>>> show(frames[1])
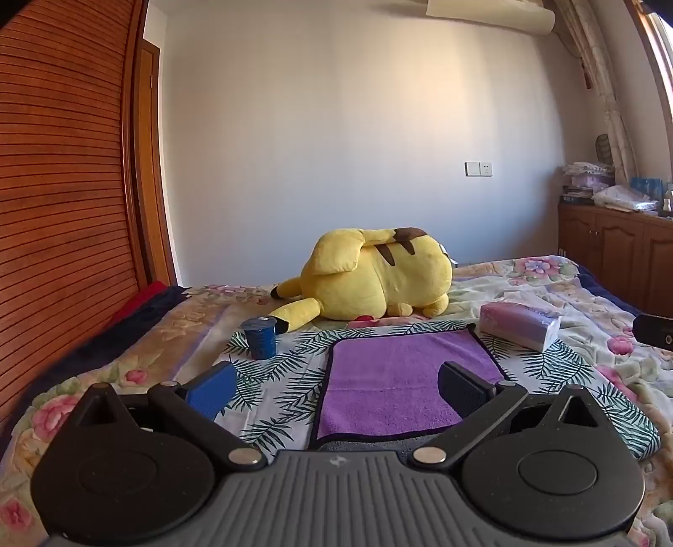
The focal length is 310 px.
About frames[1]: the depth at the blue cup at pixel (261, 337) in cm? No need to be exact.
55
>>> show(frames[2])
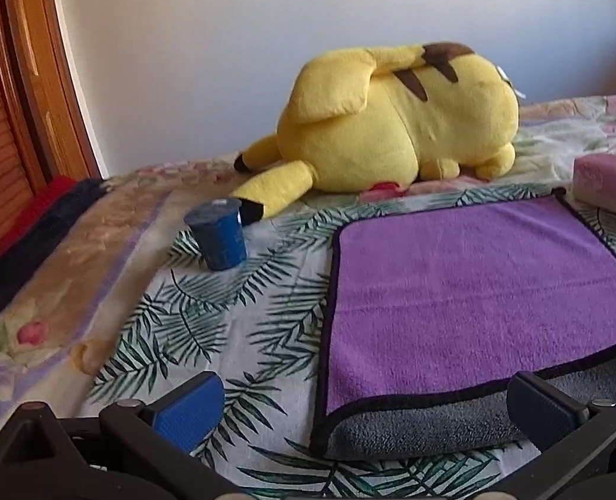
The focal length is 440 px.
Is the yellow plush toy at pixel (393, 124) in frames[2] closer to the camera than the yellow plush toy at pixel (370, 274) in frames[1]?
Yep.
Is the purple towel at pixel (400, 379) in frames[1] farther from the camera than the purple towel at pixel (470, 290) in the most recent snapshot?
Yep.
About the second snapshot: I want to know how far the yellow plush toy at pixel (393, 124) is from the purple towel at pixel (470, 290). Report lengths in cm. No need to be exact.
34
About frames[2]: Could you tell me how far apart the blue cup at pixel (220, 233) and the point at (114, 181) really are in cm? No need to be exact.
57
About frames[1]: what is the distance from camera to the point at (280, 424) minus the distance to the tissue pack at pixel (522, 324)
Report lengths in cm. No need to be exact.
-13
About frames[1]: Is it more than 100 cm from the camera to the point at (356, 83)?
Yep.
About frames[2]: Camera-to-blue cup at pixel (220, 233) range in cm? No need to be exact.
48
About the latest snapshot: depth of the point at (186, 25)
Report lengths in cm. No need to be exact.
151
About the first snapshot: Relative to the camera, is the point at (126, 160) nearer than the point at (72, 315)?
Nope.
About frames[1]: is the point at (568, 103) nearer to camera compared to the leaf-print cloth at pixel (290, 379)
Nope.
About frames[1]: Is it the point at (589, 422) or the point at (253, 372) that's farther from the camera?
point at (253, 372)
